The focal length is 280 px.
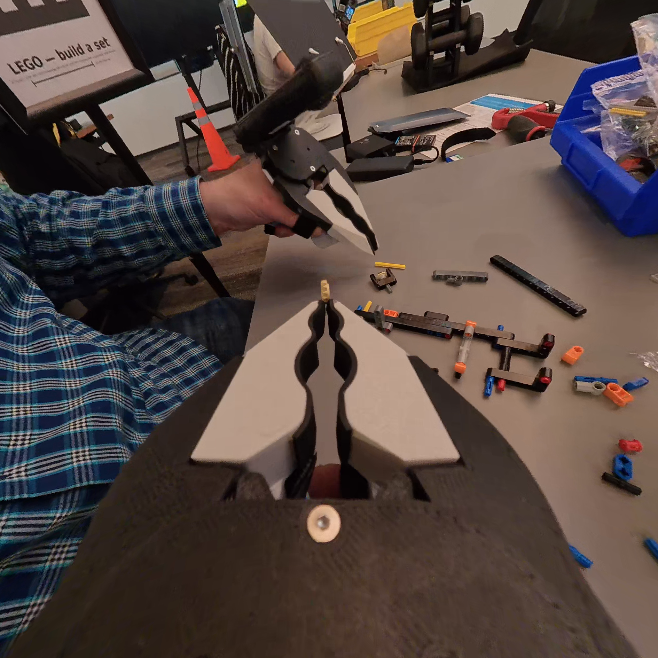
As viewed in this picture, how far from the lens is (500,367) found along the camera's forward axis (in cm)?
23.3

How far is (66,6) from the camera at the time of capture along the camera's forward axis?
416 millimetres

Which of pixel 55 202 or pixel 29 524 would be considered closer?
pixel 29 524

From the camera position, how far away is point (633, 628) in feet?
0.450

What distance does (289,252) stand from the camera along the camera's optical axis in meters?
0.432

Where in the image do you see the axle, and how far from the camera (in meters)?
(390, 265), 0.351 meters

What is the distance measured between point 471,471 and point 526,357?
0.222 m

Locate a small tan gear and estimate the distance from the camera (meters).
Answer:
[324, 289], 0.154 meters

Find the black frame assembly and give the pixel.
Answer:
(459, 329)

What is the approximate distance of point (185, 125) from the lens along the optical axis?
13.287 ft

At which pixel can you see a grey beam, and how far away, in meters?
(459, 275), 0.305 meters

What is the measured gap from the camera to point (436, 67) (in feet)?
2.767

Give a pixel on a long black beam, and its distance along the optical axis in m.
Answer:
(537, 284), 0.271 m

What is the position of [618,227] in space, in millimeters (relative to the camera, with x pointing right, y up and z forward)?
(301, 105, 293)

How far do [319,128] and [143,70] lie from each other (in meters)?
0.474

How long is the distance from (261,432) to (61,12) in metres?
0.709

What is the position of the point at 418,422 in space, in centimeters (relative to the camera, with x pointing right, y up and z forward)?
(2.3, -2.4, 7.3)

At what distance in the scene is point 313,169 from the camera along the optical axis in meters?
0.301

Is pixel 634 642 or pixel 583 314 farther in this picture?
pixel 583 314

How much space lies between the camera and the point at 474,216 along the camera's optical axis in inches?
14.83

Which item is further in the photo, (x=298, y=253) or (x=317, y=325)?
(x=298, y=253)

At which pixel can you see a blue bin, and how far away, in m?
(615,176), 0.278 m
